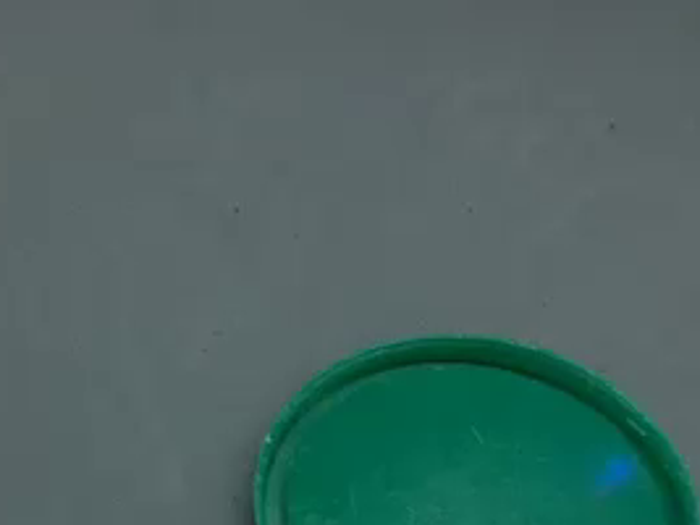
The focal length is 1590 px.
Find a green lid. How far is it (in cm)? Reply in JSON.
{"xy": [478, 518], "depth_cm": 32.0}
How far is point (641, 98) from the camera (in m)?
0.406
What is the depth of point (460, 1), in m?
0.430
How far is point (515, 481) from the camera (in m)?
0.326
